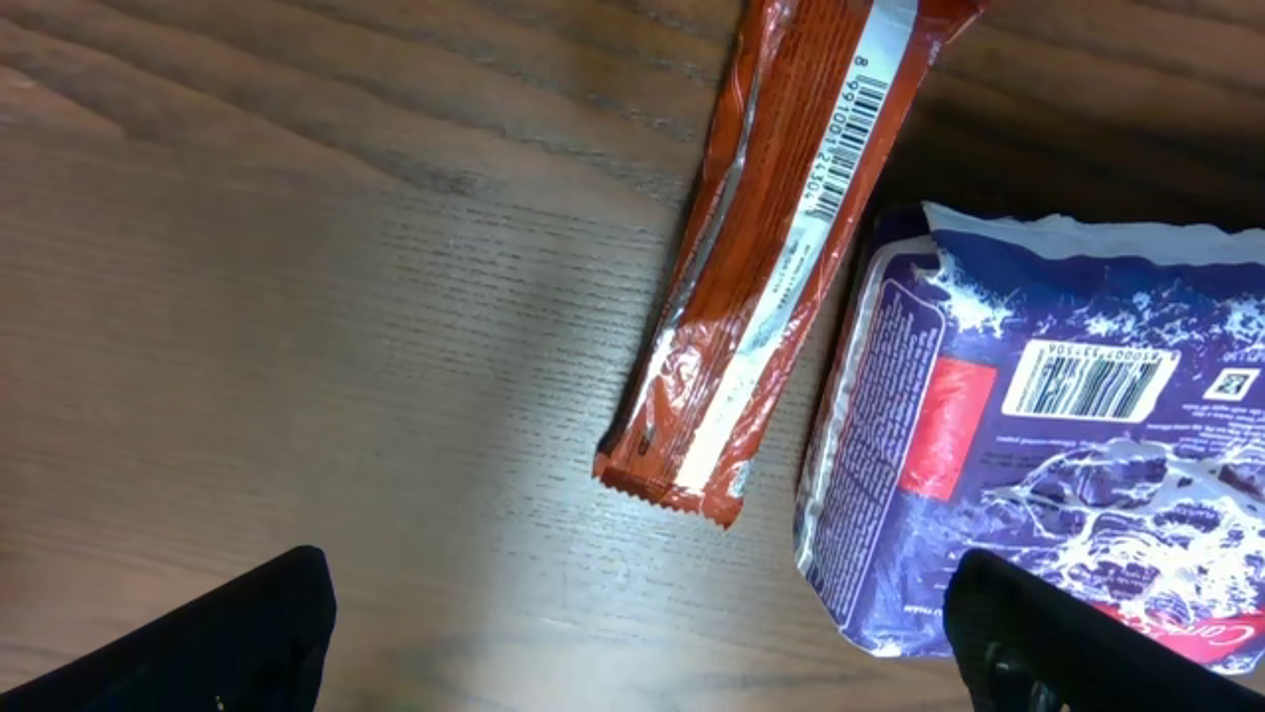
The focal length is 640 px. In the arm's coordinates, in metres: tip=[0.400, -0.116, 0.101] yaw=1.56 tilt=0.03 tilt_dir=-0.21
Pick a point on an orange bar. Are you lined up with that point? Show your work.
Orange bar: at (779, 258)
Where the gripper would land: (637, 295)
Error right in the picture ~ 0.034 m
Error up in the picture ~ 0.023 m
Picture right, in the arm's axes = (cos(yaw), sin(yaw)) = (cos(1.56), sin(1.56)) = (0.011, 1.000)
Picture up, in the arm's axes = (-sin(yaw), cos(yaw)) = (-1.000, 0.011)
Move = error right * picture right + error up * picture up = 0.034 * (0.011, 1.000) + 0.023 * (-1.000, 0.011) = (-0.023, 0.034) m
Goal = tip + move = (0.400, -0.116) + (-0.023, 0.034) = (0.377, -0.082) m
Length of the move = sqrt((-0.023)**2 + 0.034**2) = 0.041 m
Lined up (within 0.02 m)? 0.041 >= 0.02, so no
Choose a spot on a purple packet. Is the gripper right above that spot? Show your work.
Purple packet: at (1046, 475)
Where the gripper would land: (637, 295)
Error right in the picture ~ 0.096 m
Error up in the picture ~ -0.019 m
Picture right, in the arm's axes = (cos(yaw), sin(yaw)) = (cos(1.56), sin(1.56)) = (0.011, 1.000)
Picture up, in the arm's axes = (-sin(yaw), cos(yaw)) = (-1.000, 0.011)
Move = error right * picture right + error up * picture up = 0.096 * (0.011, 1.000) + (-0.019) * (-1.000, 0.011) = (0.020, 0.096) m
Goal = tip + move = (0.400, -0.116) + (0.020, 0.096) = (0.420, -0.020) m
Length of the move = sqrt(0.020**2 + 0.096**2) = 0.098 m
Lined up (within 0.02 m)? 0.098 >= 0.02, so no
